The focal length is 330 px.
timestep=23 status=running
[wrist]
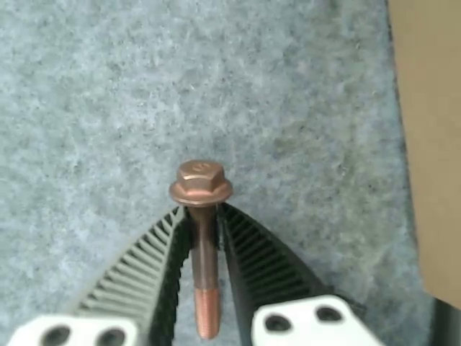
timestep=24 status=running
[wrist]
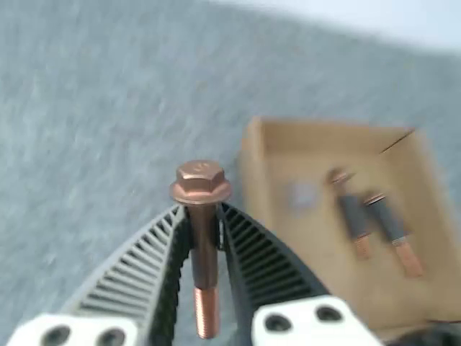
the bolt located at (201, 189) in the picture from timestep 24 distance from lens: 11.3 centimeters
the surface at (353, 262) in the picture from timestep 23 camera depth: 14.4 centimeters
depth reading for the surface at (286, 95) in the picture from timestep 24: 34.7 centimeters
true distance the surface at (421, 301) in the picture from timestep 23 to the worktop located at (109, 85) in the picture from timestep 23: 16.6 centimeters
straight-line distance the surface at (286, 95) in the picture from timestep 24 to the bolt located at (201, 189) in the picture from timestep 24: 26.0 centimeters
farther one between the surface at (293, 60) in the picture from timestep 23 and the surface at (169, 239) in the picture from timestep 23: the surface at (293, 60) in the picture from timestep 23
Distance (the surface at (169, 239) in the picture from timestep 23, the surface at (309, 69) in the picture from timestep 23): 9.3 centimeters
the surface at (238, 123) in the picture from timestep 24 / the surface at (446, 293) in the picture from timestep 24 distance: 22.4 centimeters
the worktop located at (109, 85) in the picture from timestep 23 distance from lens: 13.6 centimeters
